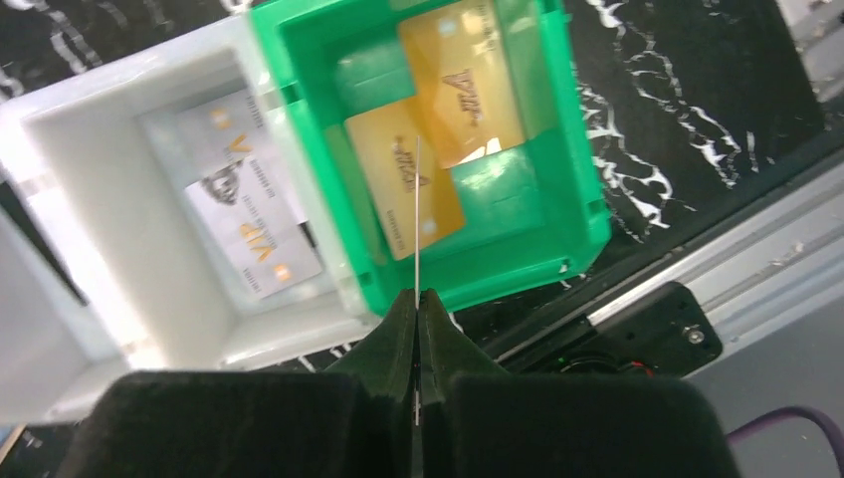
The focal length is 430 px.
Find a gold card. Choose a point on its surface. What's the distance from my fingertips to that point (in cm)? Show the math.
Where the fingertips would meet: pixel (417, 299), depth ≈ 14.9 cm
Gold card: pixel (385, 129), depth ≈ 25.2 cm
Ahead = object depth - fingertip depth = 25.2 - 14.9 = 10.3 cm
Right of the fingertips ≈ -2.0 cm
Down from the fingertips ≈ -8.5 cm
Straight-line distance = √(ahead² + right² + down²) = √(10.3² + (-2.0)² + (-8.5)²) = 13.5 cm
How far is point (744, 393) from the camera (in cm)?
32.8
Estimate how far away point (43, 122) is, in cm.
18.8
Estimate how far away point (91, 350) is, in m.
0.308
